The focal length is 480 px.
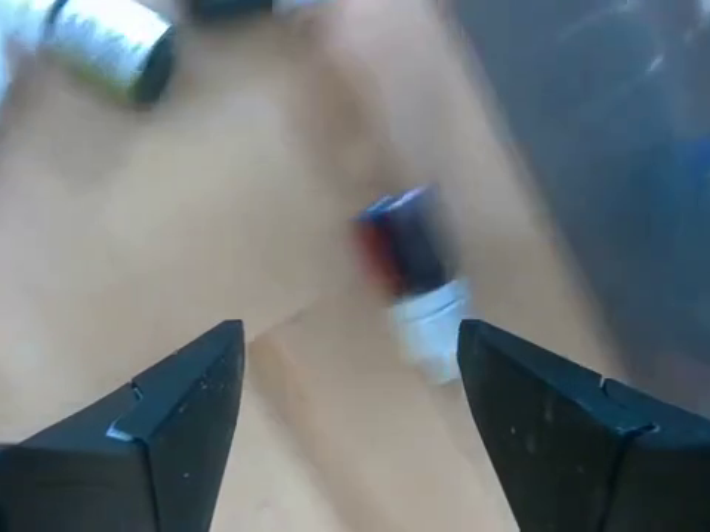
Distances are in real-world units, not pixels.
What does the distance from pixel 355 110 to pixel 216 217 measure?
0.156 feet

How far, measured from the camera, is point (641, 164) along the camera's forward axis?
0.149 metres

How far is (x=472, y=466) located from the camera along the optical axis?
145 mm

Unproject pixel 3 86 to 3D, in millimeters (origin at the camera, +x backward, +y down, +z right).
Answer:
(-105, -42, -82)

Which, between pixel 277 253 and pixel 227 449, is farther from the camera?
pixel 277 253

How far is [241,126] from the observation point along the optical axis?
0.411 feet

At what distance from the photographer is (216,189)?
12.5 centimetres

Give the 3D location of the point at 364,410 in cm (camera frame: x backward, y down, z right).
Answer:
(-13.7, 4.1, 0.2)

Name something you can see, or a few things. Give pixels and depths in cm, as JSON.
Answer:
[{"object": "white cap", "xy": [434, 325], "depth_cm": 12.5}, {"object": "tray wall", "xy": [647, 163], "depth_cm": 14.9}]

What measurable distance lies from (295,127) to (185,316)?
5.8cm

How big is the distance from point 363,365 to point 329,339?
0.041ft

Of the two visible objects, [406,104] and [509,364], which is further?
[406,104]

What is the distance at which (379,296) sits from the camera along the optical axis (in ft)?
0.446

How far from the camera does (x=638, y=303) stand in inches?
5.97

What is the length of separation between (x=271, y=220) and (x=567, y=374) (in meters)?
0.080

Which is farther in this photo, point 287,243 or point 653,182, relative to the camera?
point 653,182

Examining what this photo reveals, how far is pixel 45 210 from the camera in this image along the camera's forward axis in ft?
0.381

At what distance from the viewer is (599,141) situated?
14.5 centimetres
